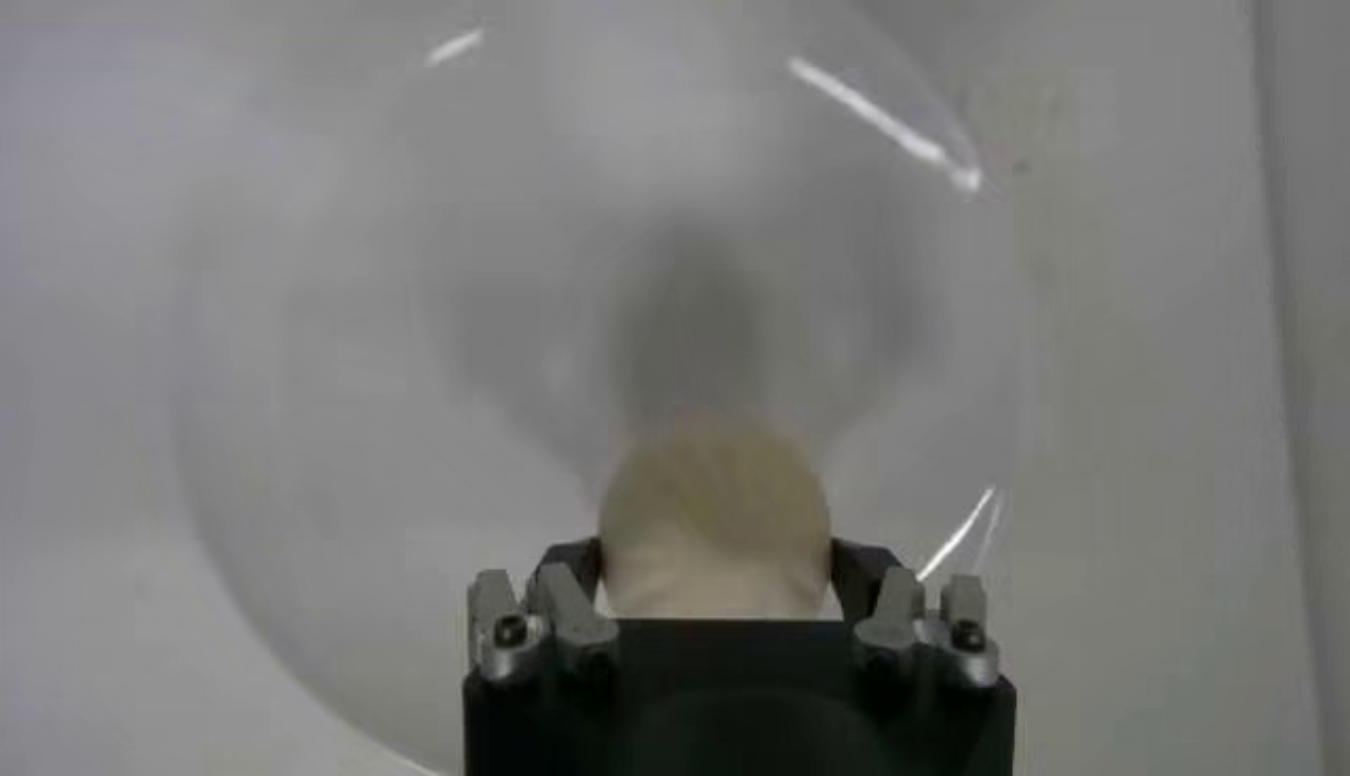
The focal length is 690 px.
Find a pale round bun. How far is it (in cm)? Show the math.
Position in the image: (714, 513)
Edges: (600, 519), (827, 519)
Apparent size = 827 - 600 = 227 px
Real size ≈ 7.4 cm
Distance = focal length · real size / apparent size = 690 · 7.4 / 227 = 22.5 cm
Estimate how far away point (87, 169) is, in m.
0.249
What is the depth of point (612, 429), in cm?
26.8
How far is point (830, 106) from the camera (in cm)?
27.3
